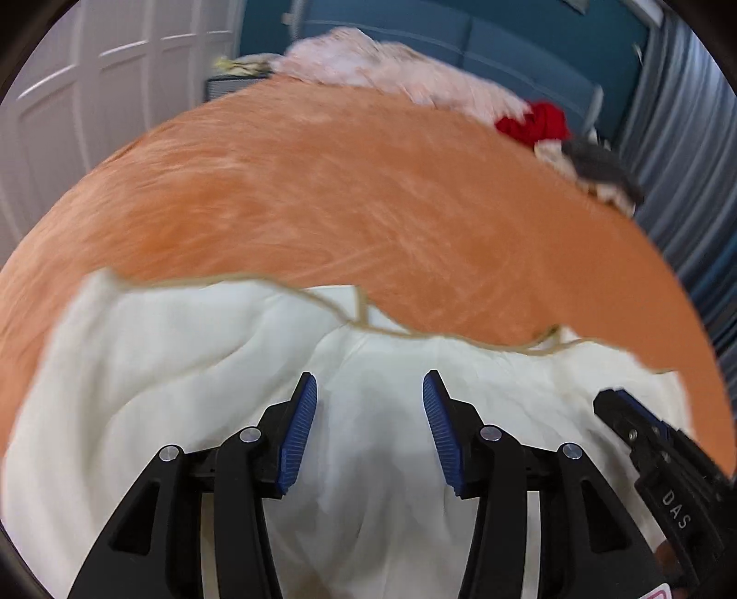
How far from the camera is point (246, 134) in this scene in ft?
1.308

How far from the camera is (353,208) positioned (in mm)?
301

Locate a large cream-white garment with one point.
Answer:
(193, 368)

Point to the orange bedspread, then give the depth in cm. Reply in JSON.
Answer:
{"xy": [346, 194], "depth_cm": 32.0}

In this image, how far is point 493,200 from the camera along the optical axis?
40.6 cm

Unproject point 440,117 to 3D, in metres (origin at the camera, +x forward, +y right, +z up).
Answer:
(0.785, 0.238, 0.647)

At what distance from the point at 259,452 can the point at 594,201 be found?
1.138m

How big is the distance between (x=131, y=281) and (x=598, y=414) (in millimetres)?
352

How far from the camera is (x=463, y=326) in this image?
22.9cm

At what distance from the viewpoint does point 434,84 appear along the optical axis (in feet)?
2.910

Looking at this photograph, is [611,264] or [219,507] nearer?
[219,507]

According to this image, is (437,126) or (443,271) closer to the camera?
(443,271)

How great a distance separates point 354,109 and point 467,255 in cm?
58.0

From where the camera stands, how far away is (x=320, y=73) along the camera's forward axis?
2.802 feet

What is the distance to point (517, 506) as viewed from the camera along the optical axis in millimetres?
46

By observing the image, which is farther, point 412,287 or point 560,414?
point 412,287

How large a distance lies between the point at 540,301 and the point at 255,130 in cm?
53.0

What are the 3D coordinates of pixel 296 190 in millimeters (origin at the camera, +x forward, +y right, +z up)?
(304, -84, 136)

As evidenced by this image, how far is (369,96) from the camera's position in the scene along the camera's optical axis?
796mm
